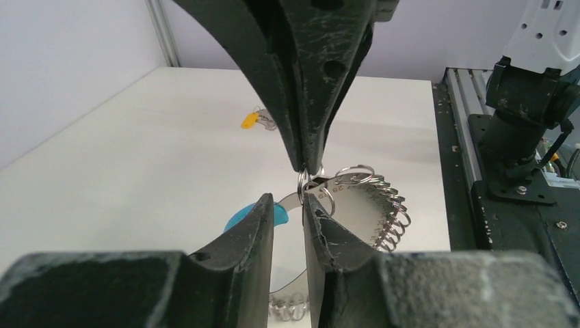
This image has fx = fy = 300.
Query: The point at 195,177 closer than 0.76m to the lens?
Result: yep
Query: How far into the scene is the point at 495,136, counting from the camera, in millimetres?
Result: About 402mm from the camera.
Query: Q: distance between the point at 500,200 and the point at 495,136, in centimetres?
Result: Just about 9.4cm.
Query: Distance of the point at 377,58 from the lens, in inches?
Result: That's 27.5in.
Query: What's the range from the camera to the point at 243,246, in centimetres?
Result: It's about 8.3cm away.
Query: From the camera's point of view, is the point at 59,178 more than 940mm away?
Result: nope
